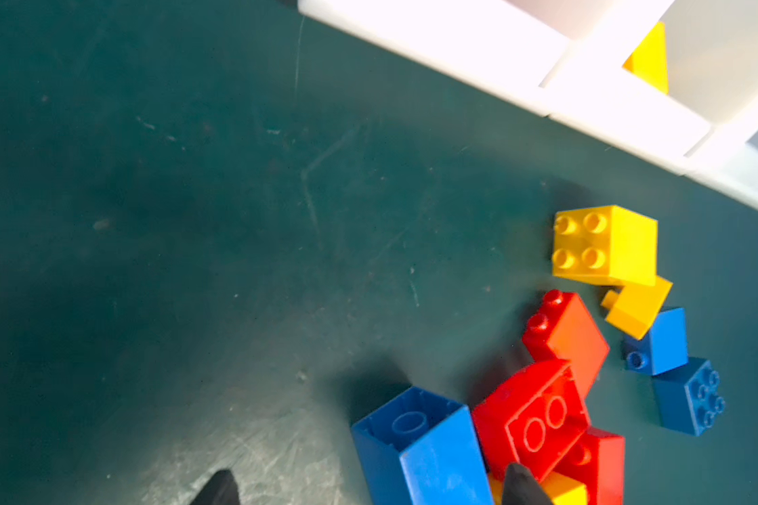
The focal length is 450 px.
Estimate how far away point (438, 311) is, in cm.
19.0
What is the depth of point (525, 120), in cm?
22.5
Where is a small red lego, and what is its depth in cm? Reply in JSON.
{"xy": [532, 418], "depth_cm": 18.7}
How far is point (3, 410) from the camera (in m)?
0.116
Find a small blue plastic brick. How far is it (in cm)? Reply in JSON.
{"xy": [414, 441], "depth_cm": 14.9}
